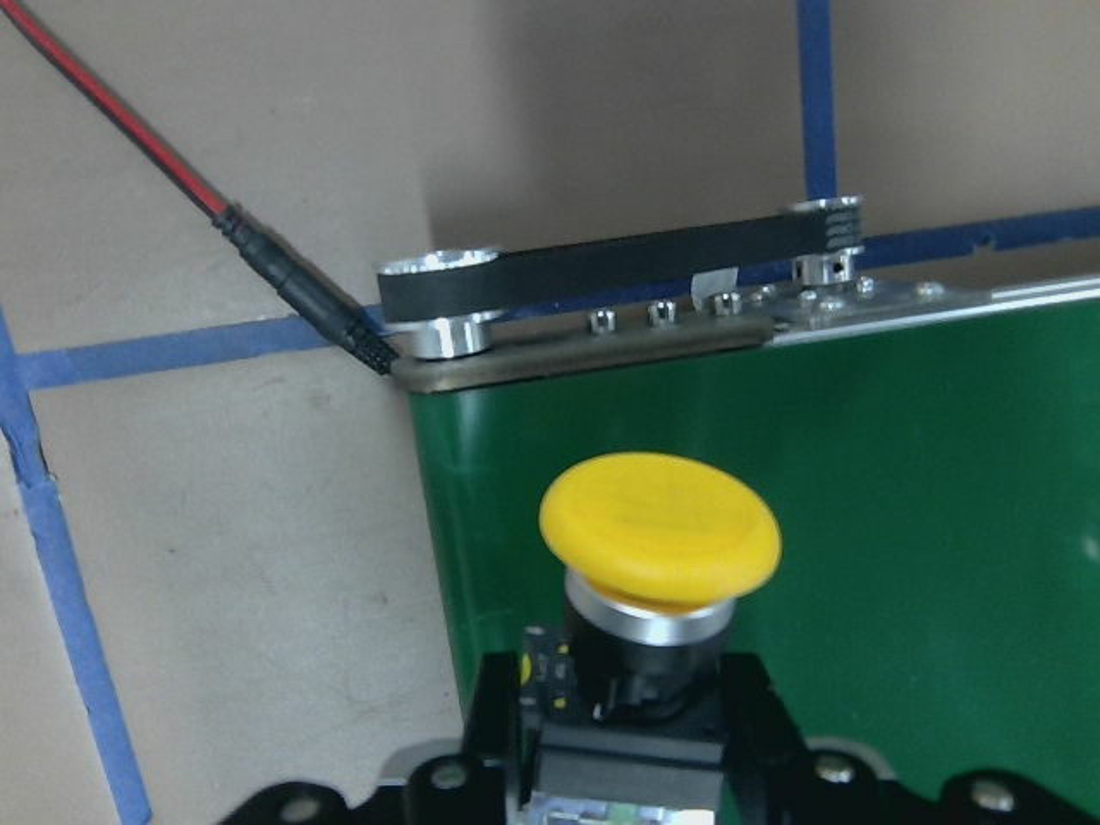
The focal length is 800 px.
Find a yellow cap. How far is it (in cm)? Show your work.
Pixel: (666, 533)
Opposite edges: (544, 502), (777, 560)
Size in the image = √((777 − 544)² + (560 − 502)²) = 240 px
Physical size ≈ 3.9 cm
Depth = focal length × physical size ÷ size in the image = 800 × 3.9 ÷ 240 = 13.0 cm
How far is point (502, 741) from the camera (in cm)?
12.4
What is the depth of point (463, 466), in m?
0.169
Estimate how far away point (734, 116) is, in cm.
23.1
